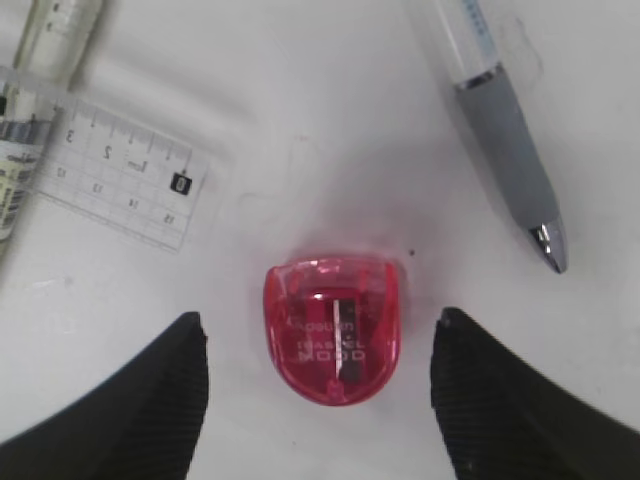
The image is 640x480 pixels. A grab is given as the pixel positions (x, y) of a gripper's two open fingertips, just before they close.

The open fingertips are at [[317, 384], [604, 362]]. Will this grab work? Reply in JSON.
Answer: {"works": false, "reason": "finger_hits_object"}

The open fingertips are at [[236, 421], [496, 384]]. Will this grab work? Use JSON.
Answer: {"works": false, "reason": "slips"}

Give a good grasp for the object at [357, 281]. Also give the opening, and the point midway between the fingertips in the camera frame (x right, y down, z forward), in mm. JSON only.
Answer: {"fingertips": [[236, 319], [439, 317]], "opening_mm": 59, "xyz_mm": [4, 28, 144]}

